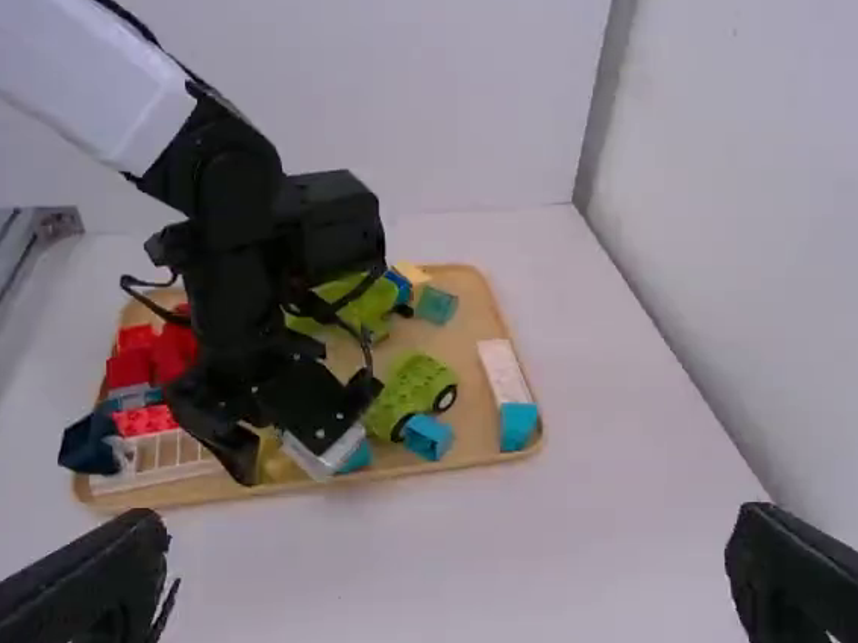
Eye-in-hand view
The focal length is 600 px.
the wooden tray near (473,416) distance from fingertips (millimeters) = 437
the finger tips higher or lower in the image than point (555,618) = higher
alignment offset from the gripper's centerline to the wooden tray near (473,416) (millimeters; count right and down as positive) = (21, 234)
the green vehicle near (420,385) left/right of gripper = left
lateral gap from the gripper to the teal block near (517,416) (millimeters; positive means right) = 55
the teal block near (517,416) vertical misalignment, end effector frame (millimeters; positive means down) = 212
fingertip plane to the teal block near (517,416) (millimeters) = 338
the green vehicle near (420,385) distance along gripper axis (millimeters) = 372
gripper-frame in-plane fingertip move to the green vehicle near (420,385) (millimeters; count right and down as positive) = (-26, 205)
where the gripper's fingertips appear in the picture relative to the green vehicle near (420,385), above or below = below
